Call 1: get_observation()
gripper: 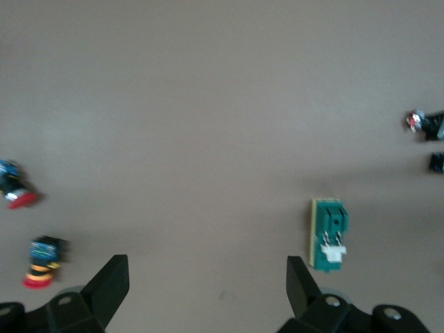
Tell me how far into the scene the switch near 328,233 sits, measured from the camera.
0.444 metres.
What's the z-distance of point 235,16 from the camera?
0.446 metres.
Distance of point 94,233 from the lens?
0.453 metres.
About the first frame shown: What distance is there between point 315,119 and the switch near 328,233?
0.197 metres.
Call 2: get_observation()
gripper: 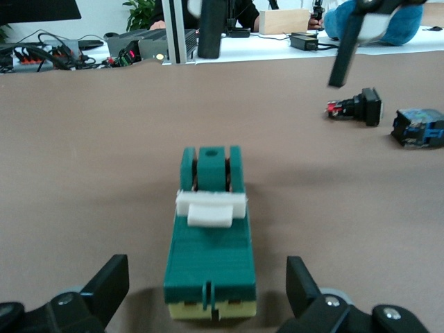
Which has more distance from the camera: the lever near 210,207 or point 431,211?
Point 431,211.
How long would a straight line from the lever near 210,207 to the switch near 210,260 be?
0.027 metres.
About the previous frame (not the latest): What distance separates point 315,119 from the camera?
0.471 metres.
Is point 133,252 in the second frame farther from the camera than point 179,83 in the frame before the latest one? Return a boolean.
False
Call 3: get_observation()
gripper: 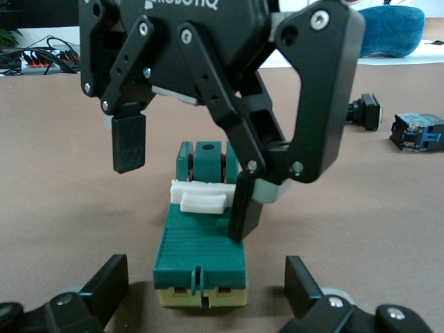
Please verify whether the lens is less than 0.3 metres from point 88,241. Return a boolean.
True
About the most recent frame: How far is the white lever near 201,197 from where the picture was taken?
0.142 metres.
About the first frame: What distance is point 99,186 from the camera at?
0.448 metres.
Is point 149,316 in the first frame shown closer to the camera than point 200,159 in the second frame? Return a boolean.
False
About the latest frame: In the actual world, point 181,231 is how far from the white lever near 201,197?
0.020 metres.
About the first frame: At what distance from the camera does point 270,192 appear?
0.473 metres.
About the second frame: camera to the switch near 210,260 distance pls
0.130 metres.
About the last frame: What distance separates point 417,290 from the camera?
0.142 metres.
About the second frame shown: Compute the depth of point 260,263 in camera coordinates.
0.164 metres.
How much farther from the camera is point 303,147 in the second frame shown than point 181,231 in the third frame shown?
0.147 metres.
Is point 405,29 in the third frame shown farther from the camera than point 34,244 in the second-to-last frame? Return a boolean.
True
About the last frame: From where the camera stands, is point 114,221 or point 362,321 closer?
Point 362,321.
